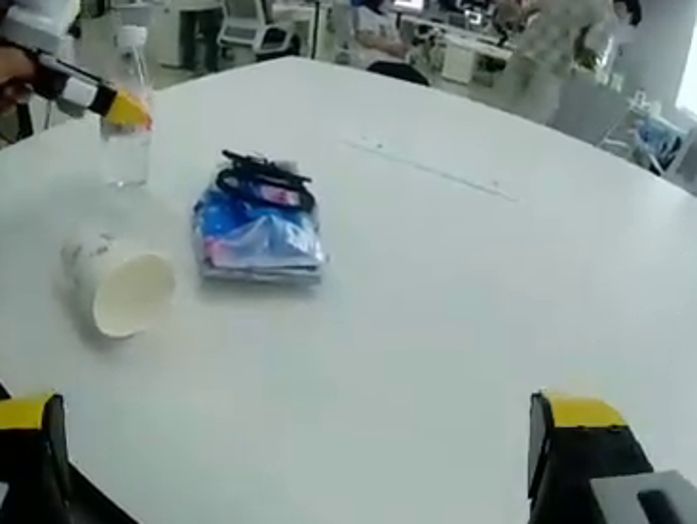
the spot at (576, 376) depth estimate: 30.9 cm
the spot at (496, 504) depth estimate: 21.5 cm
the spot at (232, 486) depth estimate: 20.2 cm
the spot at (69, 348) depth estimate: 24.5 cm
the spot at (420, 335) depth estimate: 32.7 cm
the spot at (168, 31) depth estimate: 354.8 cm
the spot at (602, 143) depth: 127.9 cm
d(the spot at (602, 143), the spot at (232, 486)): 161.2 cm
